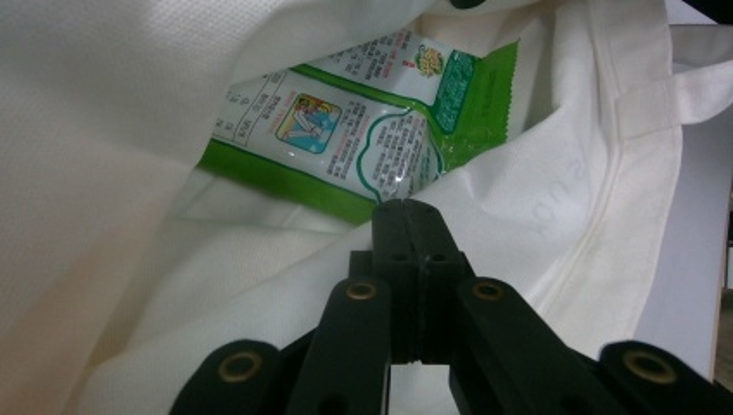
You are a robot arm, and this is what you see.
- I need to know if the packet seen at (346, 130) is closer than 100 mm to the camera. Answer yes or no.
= no
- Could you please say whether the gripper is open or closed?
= The gripper appears to be closed, with its fingers together.
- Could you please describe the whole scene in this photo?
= A green and white snack-style packet with printed text and a small picture lies inside an off-white fabric bag. A black gripper with brass-coloured joints reaches in from the bottom of the view. Part of a pale surface can be seen beyond the bag on the right.
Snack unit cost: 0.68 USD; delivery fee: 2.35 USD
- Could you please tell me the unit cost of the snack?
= The unit cost of the snack is 0.68 USD.
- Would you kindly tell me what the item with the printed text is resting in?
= It is resting inside an off-white fabric bag.
